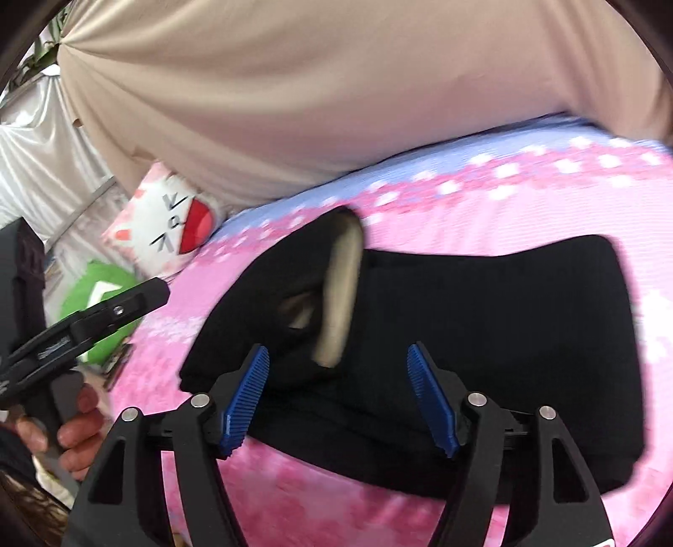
Q1. How far does the white cat-face cushion located at (168, 227) lie from the point of view of this shot?
1) 0.353 m
2) 0.685 m
3) 1.332 m
4) 2.589 m
A1. 2) 0.685 m

Q2. I'd like the distance from the camera to the pants located at (484, 320).
1) 0.572 m
2) 0.312 m
3) 0.170 m
A2. 3) 0.170 m

Q3. Say the depth of pixel (526, 262).
1) 0.050 m
2) 0.095 m
3) 0.179 m
4) 0.027 m
A3. 3) 0.179 m

Q4. Answer this for the image: pixel (191, 115) closer to the camera than pixel (505, 357)?
1) Yes
2) No
A4. 2) No

